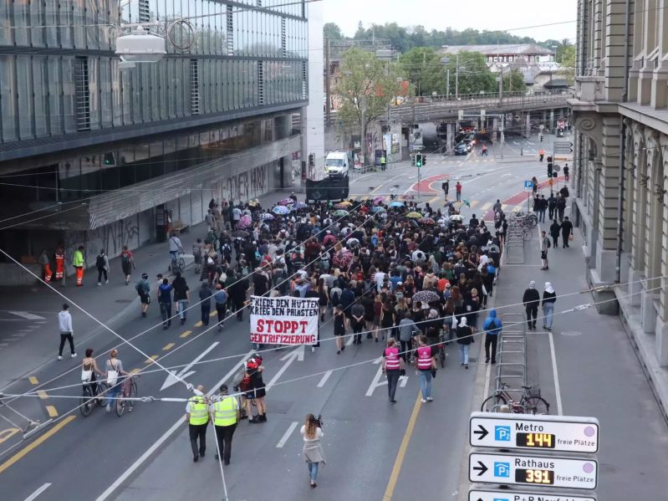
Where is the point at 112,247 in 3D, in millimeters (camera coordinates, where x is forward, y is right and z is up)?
(42987, -9066, 103)

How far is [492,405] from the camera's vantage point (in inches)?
868

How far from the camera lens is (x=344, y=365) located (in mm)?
26453

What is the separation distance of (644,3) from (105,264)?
64.9 ft

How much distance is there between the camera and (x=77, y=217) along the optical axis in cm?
3717

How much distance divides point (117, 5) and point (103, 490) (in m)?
24.9

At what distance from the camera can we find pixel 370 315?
2869cm

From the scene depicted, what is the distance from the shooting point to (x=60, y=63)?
33517 mm

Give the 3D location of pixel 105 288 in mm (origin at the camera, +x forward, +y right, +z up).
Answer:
(36422, -7914, -1333)

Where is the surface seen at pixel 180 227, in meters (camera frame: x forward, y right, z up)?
(49.95, -7.32, 1.07)

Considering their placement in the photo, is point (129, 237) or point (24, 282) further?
point (129, 237)

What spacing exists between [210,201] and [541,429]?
148ft

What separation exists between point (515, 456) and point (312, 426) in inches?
291

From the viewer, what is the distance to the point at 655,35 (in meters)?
28.9

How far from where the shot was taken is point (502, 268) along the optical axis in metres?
41.1

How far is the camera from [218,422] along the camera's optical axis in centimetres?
1891

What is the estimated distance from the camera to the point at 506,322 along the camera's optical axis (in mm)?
30131

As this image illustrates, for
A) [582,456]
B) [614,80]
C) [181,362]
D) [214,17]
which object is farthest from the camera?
[214,17]

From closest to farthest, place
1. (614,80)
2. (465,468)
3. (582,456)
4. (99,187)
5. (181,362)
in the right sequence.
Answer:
1. (582,456)
2. (465,468)
3. (181,362)
4. (614,80)
5. (99,187)

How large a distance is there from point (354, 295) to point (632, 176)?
379 inches

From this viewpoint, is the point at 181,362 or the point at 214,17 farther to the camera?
the point at 214,17

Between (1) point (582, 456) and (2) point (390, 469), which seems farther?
(2) point (390, 469)

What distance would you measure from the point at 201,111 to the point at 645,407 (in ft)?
99.1
